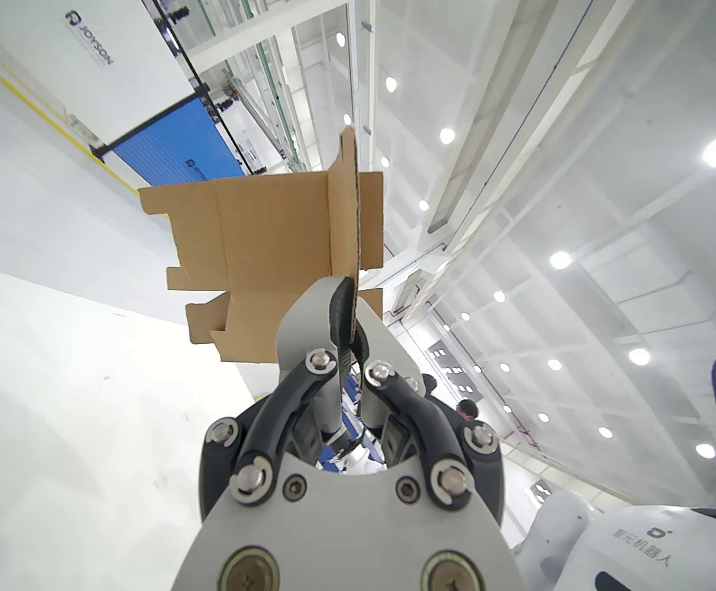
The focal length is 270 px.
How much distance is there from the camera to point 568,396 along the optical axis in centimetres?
455.9

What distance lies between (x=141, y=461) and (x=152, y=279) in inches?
82.74

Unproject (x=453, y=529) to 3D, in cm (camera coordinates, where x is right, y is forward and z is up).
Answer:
(2.2, 5.3, -4.7)

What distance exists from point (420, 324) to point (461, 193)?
12.634 ft

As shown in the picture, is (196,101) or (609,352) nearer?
(196,101)

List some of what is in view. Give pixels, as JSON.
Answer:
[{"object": "gripped panel", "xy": [352, 225]}]

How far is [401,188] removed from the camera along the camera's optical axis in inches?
210.76

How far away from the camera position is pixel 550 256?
3.559 meters

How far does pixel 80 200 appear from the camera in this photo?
1.664 m

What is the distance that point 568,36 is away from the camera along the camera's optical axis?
81.39 inches

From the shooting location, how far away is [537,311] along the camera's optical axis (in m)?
4.262

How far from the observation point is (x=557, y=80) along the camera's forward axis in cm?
227.3

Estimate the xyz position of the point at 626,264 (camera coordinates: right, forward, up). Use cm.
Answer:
(306.0, 273.7, 40.3)

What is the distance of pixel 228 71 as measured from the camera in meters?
4.618

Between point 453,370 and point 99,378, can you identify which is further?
point 453,370

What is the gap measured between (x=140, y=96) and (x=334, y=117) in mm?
4332

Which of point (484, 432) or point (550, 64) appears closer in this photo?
point (484, 432)

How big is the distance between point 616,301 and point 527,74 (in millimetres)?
2769
